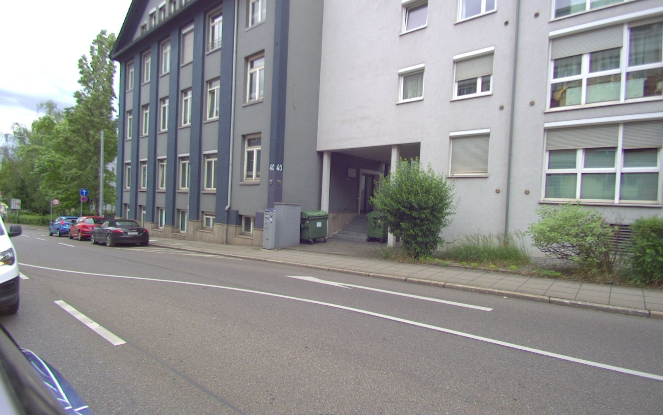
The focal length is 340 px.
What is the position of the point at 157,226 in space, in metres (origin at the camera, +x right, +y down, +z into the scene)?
(-11.47, 1.32, 23.36)

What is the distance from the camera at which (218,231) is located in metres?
17.8

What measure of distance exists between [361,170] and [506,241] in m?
10.8

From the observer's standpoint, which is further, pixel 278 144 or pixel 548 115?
pixel 278 144

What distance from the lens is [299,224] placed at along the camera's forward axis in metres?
15.3

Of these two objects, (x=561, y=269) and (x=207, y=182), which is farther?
(x=207, y=182)

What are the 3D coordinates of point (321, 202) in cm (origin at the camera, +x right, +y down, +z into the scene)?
(-25, -21, 1709)

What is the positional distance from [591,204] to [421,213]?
15.5 ft

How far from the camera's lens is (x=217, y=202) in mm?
17849

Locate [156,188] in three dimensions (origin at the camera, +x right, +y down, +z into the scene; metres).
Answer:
(-11.48, -1.14, 23.28)

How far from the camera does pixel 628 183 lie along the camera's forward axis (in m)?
9.56

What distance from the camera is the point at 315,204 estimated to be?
1709cm

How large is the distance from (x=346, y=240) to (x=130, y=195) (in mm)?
18131

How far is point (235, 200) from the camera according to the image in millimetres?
17162

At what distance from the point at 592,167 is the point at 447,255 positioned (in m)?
4.80

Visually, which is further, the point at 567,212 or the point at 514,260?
the point at 514,260

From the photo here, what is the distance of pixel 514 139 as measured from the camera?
36.7ft

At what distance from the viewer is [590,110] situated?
390 inches

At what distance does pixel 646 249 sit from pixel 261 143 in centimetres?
1347

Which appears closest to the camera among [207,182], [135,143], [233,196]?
[233,196]

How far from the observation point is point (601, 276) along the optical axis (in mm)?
7750

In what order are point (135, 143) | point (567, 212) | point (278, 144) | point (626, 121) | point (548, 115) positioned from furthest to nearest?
point (135, 143)
point (278, 144)
point (548, 115)
point (626, 121)
point (567, 212)

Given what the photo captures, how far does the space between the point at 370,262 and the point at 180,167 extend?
1537 centimetres
